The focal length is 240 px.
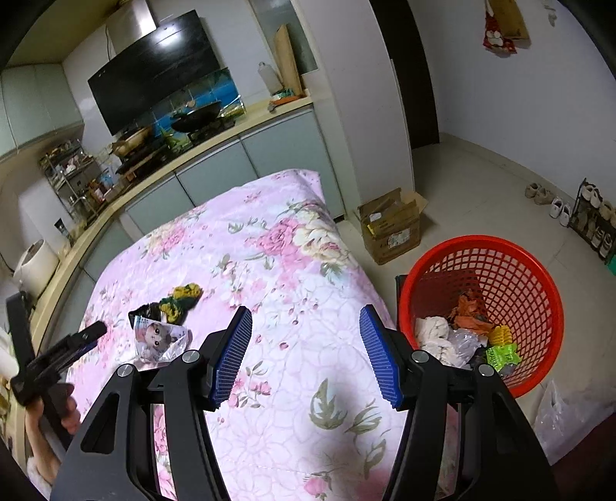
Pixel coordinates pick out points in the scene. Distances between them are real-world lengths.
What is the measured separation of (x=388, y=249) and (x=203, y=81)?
5.091ft

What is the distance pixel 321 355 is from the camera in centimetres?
20.0

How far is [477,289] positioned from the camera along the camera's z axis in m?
0.29

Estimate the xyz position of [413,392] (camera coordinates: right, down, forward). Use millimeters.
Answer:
(35, 46, 62)

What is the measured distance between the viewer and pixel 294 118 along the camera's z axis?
1.01 m

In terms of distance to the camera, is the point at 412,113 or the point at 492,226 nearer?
the point at 492,226

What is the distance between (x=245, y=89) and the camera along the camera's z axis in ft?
4.20

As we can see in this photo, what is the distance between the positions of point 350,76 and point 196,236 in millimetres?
803

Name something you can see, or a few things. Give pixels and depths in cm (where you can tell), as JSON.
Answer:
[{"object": "kitten", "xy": [159, 339], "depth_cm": 23.7}, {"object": "cardboard box", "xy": [392, 227], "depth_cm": 101.1}, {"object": "red mesh basket", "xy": [539, 278]}]

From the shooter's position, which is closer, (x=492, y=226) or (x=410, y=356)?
(x=410, y=356)

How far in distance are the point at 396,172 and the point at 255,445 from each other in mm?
1145

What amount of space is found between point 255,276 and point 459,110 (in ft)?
7.40

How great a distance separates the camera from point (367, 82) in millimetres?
741

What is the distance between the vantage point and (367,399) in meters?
0.16

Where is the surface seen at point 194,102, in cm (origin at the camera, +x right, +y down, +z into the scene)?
(-63.2, -85.3, 103.3)

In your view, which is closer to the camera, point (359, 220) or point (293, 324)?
point (293, 324)

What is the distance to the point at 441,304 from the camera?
297 millimetres

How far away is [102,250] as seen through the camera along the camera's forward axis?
81.3cm
